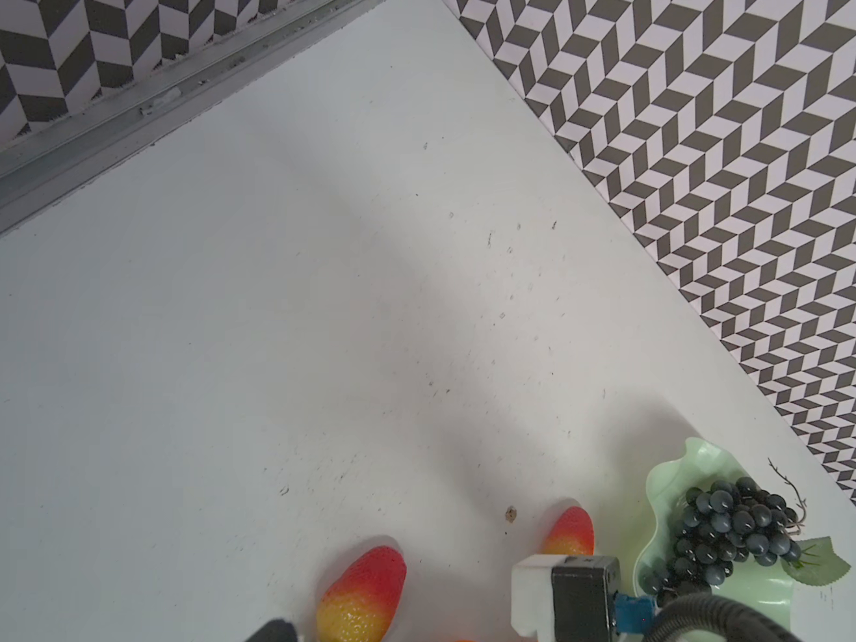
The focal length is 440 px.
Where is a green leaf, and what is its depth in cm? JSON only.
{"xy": [824, 569], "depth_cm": 37.6}
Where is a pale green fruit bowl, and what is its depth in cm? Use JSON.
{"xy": [759, 585], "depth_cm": 41.8}
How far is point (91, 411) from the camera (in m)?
0.220
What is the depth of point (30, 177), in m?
0.248
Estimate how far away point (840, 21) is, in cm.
36.3
